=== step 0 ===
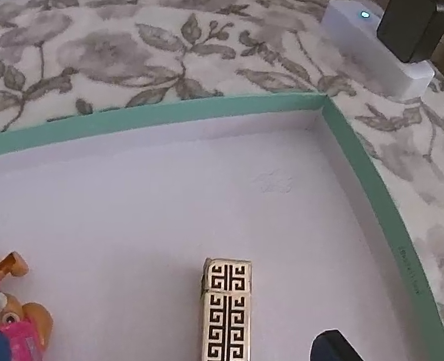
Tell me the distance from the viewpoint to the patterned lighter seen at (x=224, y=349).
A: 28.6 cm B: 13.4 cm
B
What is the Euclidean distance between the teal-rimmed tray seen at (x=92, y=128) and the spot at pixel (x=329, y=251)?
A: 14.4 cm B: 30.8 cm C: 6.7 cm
A
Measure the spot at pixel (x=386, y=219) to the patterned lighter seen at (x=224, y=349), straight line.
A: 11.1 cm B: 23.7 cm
A
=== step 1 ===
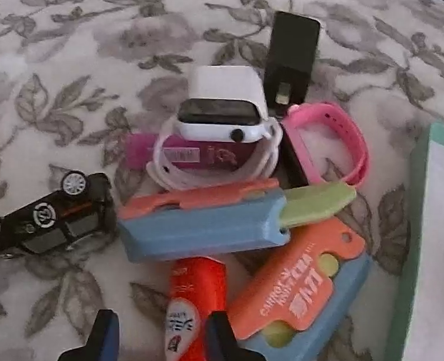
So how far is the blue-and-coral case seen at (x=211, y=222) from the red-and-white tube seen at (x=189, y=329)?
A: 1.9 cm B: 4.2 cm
B
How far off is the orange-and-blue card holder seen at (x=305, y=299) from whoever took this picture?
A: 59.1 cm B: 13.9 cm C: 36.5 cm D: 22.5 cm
B
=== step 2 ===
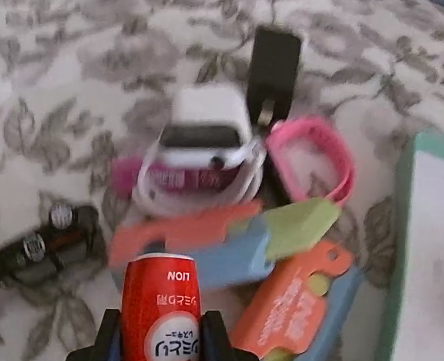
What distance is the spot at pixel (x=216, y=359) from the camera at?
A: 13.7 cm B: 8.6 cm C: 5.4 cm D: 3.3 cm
B
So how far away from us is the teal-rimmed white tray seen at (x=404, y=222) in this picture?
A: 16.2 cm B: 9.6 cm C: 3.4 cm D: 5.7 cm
A
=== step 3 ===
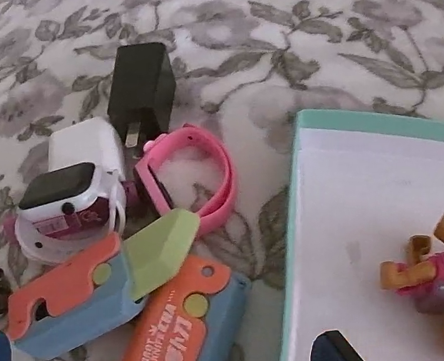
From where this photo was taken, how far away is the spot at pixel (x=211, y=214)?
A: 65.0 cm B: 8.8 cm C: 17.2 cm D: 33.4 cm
C
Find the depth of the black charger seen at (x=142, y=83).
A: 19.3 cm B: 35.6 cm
A
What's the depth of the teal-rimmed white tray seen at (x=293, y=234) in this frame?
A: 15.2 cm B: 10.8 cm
A
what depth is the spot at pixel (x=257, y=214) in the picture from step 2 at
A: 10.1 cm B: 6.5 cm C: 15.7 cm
C
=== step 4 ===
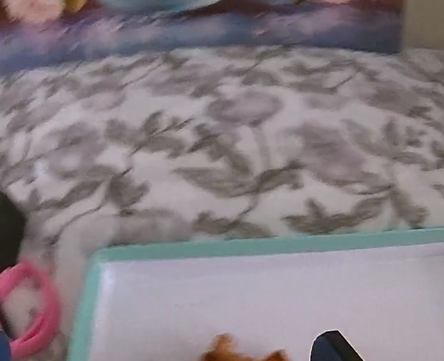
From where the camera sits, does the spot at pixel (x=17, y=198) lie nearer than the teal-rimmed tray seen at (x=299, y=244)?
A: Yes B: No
B
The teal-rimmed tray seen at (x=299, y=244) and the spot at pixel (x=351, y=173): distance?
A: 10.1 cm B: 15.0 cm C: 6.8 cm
A
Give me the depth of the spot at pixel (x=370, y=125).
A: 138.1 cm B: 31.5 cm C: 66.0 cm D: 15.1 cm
B
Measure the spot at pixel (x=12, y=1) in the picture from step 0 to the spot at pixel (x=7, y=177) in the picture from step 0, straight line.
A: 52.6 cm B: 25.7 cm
B
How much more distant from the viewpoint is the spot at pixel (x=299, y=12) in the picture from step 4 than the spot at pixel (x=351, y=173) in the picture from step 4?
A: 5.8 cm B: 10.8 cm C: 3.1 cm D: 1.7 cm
B
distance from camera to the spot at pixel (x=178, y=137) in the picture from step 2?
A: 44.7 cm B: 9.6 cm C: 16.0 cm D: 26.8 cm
C
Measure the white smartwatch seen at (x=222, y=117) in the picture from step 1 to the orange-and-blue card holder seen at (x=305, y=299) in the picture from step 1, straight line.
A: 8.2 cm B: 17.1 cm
A
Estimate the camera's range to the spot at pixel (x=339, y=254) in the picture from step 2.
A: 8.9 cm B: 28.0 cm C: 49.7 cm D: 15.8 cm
D
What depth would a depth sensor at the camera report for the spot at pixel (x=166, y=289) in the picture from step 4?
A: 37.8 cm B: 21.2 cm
B
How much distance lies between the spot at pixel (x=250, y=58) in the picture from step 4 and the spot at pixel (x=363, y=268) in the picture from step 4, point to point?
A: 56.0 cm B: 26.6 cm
B
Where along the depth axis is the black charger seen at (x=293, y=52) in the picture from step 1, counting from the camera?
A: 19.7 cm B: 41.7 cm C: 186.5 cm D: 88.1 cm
A
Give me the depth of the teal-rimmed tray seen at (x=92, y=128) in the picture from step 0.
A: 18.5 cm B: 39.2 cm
A
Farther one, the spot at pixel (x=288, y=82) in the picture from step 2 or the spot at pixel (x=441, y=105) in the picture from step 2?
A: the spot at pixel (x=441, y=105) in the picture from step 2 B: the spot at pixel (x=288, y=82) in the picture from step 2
A
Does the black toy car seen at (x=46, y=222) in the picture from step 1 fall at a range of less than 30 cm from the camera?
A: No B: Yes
B
